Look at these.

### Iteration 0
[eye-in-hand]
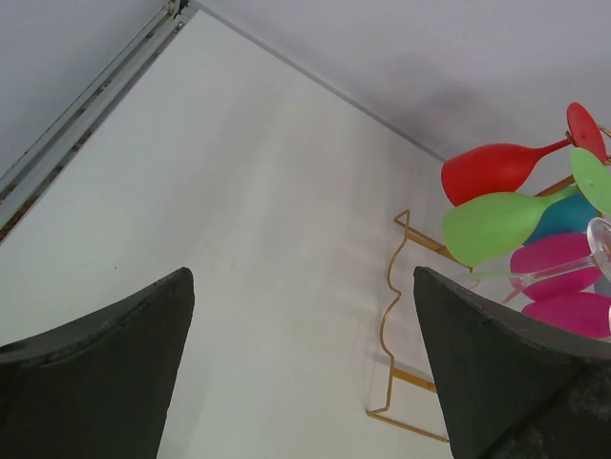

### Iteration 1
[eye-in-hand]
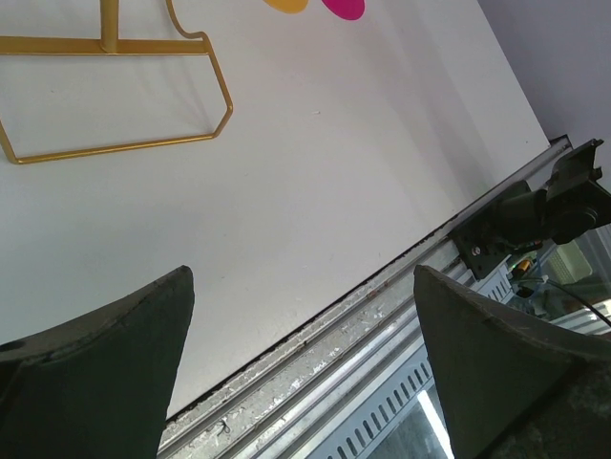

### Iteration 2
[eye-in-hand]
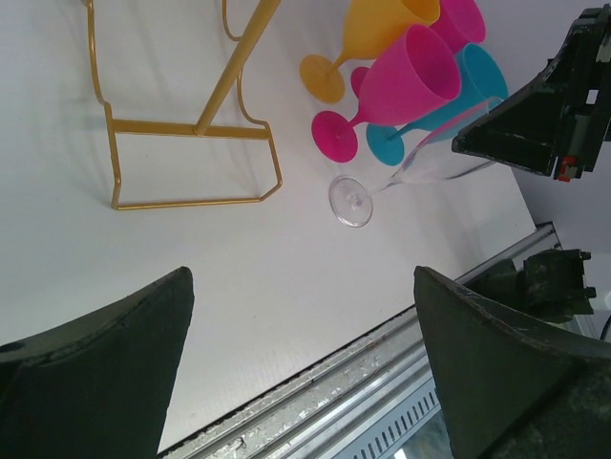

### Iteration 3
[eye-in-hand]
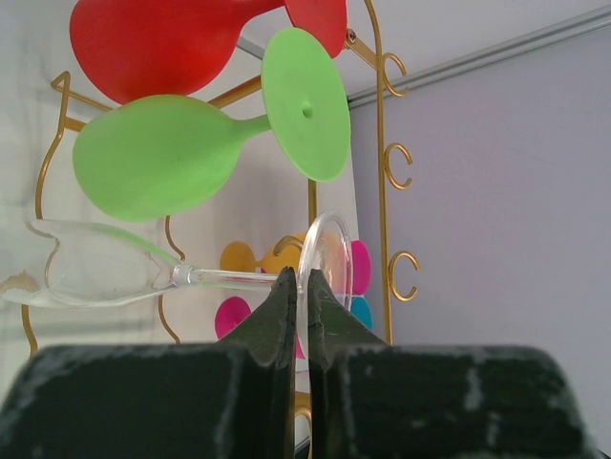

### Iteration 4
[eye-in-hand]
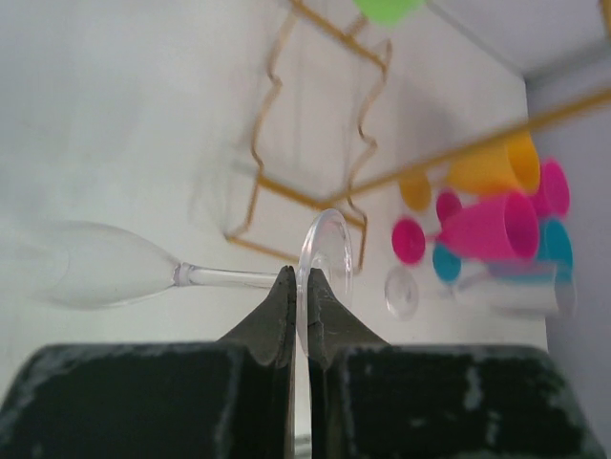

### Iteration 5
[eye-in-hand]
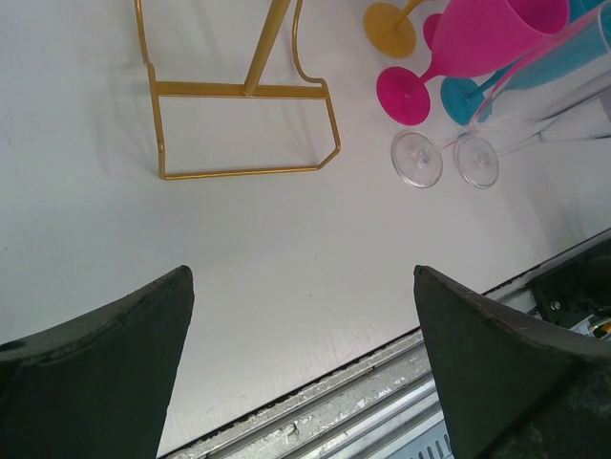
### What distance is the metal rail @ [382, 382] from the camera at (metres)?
about 0.351 m

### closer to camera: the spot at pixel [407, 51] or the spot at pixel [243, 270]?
the spot at pixel [243, 270]

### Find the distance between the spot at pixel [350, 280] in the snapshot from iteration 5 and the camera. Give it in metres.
about 0.361 m

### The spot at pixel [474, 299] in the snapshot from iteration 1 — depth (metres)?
about 0.105 m

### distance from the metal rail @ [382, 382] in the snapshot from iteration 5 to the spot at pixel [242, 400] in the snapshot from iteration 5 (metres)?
about 0.133 m

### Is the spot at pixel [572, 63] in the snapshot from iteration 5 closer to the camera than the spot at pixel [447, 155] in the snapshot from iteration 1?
yes

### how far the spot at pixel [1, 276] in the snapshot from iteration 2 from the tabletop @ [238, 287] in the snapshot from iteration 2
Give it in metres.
about 0.187 m

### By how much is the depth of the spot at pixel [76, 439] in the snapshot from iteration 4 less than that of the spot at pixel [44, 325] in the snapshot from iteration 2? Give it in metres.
0.250 m

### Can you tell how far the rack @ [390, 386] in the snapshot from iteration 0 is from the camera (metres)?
about 0.544 m

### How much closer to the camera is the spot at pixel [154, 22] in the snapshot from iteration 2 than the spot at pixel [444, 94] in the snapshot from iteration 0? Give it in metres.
0.350 m

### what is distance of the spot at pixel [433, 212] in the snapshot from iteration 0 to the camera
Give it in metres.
about 0.763 m

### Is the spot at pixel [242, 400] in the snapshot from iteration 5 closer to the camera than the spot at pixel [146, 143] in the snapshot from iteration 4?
yes

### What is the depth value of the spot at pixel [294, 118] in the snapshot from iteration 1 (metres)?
about 0.380 m

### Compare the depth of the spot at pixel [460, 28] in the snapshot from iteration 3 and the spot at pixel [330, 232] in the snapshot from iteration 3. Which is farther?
the spot at pixel [460, 28] in the snapshot from iteration 3

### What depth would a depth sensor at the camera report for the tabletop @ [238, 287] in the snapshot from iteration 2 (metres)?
about 0.371 m

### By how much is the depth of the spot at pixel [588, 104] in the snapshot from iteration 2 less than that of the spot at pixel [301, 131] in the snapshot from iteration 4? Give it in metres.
0.227 m

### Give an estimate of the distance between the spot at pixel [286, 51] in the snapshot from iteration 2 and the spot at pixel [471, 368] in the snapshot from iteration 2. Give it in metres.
about 0.485 m

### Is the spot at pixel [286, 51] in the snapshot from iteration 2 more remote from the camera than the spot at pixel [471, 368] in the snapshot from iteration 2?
yes

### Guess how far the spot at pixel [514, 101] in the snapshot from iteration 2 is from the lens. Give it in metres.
about 0.272 m

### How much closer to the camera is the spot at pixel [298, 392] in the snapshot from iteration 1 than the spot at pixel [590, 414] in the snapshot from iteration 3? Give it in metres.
0.389 m

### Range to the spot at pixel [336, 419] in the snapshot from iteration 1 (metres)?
about 0.323 m

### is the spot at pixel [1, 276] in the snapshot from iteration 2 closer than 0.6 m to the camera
yes

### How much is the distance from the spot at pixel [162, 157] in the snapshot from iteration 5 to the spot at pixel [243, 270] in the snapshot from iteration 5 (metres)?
about 0.114 m

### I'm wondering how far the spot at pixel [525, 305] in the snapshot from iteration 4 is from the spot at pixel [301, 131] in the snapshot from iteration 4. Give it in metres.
about 0.319 m

